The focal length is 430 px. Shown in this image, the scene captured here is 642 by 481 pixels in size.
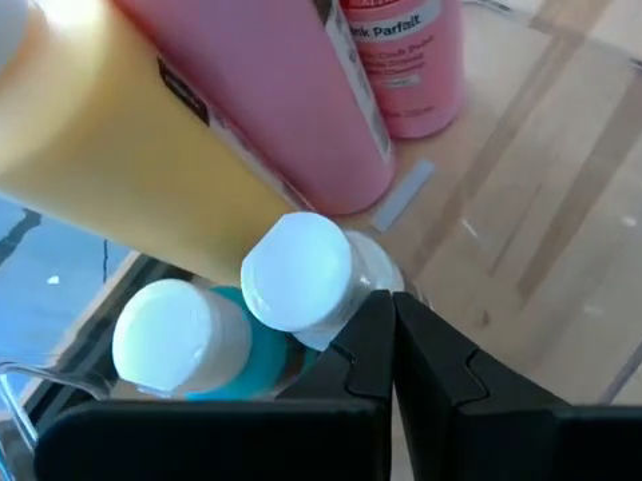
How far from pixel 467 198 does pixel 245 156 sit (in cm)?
10.6

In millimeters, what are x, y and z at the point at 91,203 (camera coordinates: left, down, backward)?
(50, -8, -97)

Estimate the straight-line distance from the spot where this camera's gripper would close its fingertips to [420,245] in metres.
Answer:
0.090

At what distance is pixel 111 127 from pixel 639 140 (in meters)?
0.197

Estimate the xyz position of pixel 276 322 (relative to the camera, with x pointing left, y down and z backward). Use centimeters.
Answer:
(1.0, 1.8, -9.6)

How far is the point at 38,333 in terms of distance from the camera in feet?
0.800

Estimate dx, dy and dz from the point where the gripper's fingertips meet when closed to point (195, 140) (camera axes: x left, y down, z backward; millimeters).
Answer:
(49, -45, -3)

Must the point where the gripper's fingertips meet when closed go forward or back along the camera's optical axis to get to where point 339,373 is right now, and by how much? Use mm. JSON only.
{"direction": "back", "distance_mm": 43}

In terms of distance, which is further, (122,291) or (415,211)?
(122,291)

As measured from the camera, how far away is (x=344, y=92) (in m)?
0.134

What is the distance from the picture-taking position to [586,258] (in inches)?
6.57

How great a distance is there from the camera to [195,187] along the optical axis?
4.57 inches

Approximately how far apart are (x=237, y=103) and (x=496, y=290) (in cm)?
12.5

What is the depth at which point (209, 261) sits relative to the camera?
14.7cm

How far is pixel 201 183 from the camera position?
11.7 cm

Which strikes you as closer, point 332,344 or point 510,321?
point 332,344

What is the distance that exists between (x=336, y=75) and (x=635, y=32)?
0.160 metres

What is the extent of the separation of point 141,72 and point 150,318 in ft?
0.179

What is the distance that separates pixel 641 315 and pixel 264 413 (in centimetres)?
17.4

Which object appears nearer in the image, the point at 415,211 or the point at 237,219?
the point at 237,219

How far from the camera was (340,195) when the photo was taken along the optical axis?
0.612 feet

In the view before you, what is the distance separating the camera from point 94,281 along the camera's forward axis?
0.244 meters

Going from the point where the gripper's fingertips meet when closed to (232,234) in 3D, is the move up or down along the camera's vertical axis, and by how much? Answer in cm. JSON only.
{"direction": "up", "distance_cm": 2.2}

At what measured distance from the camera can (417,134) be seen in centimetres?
19.9

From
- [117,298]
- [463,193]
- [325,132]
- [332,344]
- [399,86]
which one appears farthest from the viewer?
[117,298]

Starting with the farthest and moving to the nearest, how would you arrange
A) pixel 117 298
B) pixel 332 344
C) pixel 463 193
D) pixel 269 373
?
pixel 117 298, pixel 463 193, pixel 269 373, pixel 332 344

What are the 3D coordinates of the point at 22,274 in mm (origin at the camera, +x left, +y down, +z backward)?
(176, 20, -266)
